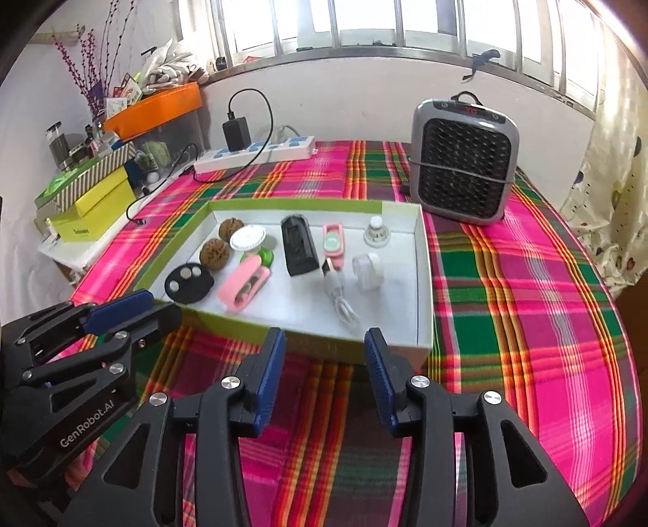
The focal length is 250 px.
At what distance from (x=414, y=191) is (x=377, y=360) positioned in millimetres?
219

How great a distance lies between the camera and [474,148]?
18.5 cm

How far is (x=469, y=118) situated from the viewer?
0.170 meters

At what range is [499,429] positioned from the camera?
0.048 m

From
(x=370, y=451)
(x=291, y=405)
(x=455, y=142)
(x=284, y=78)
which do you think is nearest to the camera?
(x=370, y=451)

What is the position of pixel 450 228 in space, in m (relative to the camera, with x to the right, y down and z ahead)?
(0.140, -0.047, 0.244)

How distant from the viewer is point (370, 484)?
0.102 meters

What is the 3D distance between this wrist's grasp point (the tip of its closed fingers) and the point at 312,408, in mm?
51

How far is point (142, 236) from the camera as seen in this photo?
308mm

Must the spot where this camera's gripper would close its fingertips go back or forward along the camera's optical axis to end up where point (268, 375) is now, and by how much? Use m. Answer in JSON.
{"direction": "back", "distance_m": 0.045}

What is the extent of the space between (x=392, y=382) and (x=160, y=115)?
0.622 m

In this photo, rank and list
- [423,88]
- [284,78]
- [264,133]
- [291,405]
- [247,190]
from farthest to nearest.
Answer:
[264,133] > [284,78] > [423,88] > [247,190] > [291,405]

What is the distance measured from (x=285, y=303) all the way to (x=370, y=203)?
12.1 cm

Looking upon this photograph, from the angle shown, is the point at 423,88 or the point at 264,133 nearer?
the point at 423,88

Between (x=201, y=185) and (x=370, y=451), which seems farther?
(x=201, y=185)

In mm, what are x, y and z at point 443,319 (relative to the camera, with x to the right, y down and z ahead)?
(92, 36, 173)

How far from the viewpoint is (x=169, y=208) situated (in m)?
0.358

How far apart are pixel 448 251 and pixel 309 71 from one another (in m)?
0.497

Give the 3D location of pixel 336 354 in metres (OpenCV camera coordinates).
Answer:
(0.009, 0.051, 0.149)

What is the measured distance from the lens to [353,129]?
503mm

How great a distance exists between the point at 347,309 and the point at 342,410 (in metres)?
0.076

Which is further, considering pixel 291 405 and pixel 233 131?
pixel 233 131

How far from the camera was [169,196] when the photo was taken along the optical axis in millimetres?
398

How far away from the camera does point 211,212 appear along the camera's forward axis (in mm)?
277

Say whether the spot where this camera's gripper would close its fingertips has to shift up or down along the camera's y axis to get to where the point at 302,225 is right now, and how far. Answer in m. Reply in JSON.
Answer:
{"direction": "up", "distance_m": 0.080}

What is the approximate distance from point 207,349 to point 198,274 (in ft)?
0.238

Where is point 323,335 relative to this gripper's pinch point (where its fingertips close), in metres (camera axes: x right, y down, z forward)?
(0.000, -0.001, 0.006)
